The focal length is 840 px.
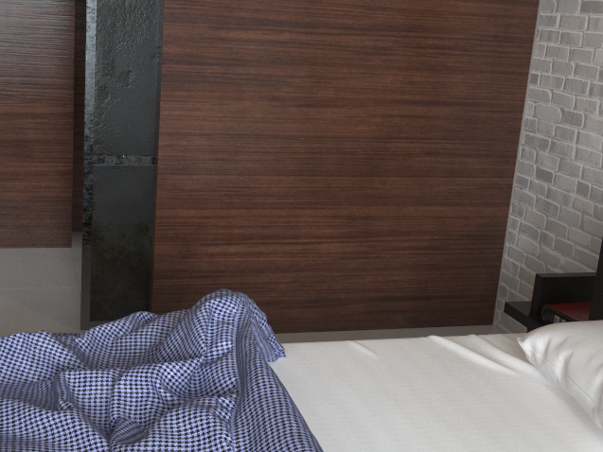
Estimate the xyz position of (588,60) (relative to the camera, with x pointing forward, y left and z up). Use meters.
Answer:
(3.14, -1.05, 0.61)

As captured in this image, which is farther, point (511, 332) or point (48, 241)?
point (48, 241)

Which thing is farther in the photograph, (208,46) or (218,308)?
(208,46)

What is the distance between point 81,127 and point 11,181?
527 mm

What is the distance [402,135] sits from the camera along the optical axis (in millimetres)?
3381

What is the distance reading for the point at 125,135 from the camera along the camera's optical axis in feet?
10.2

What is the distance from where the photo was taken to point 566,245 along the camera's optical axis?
3.28 m

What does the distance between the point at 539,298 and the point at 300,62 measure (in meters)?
1.21

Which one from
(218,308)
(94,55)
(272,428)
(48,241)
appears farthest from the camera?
(48,241)

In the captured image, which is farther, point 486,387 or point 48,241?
point 48,241

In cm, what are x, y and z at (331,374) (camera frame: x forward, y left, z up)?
(209, -7, -37)

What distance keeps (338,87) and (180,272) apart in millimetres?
945

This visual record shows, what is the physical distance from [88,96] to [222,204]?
65 cm

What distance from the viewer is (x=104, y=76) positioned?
3.03 meters

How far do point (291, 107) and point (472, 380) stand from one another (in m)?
1.43

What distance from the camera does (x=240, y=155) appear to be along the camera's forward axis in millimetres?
3187

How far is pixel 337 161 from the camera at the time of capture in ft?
10.9

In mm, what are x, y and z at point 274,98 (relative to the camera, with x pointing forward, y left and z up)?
(3169, 102, 484)

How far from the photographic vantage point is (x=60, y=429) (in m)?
1.53

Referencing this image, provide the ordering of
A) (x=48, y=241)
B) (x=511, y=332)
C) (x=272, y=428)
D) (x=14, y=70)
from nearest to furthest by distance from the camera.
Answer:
(x=272, y=428)
(x=511, y=332)
(x=14, y=70)
(x=48, y=241)

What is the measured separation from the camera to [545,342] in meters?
2.14

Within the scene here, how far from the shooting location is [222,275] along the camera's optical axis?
330cm

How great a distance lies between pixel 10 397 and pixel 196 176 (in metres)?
1.57
